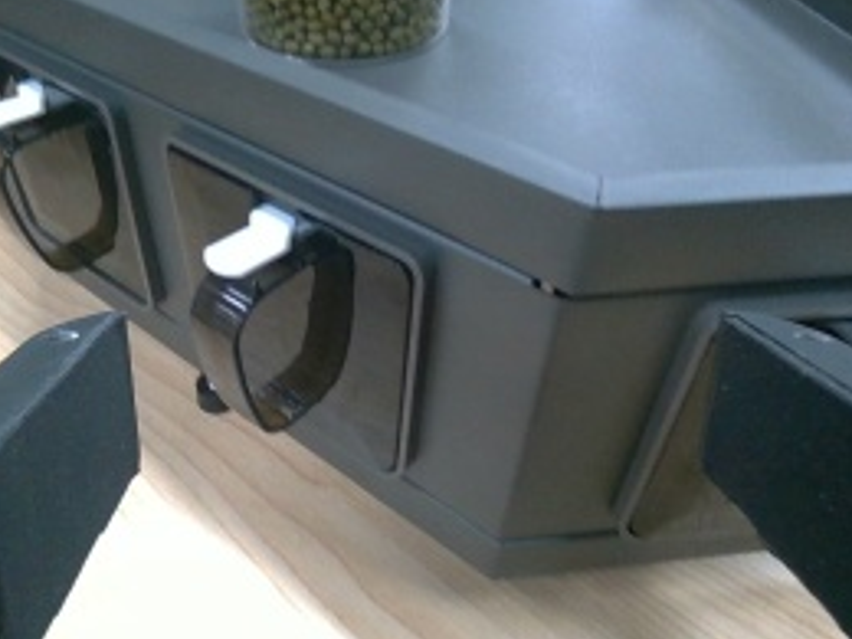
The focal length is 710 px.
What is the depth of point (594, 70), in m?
0.204
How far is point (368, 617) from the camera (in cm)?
21.6
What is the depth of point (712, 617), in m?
0.214
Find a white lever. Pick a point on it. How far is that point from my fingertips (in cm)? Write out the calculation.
Where the fingertips would meet: pixel (415, 356), depth ≈ 11.2 cm
White lever: pixel (257, 244), depth ≈ 16.7 cm
Ahead = object depth − fingertip depth = 16.7 − 11.2 = 5.5 cm
Right of the fingertips ≈ -3.3 cm
Down from the fingertips ≈ -2.2 cm
Straight-line distance = √(ahead² + right² + down²) = √(5.5² + (-3.3)² + (-2.2)²) = 6.8 cm
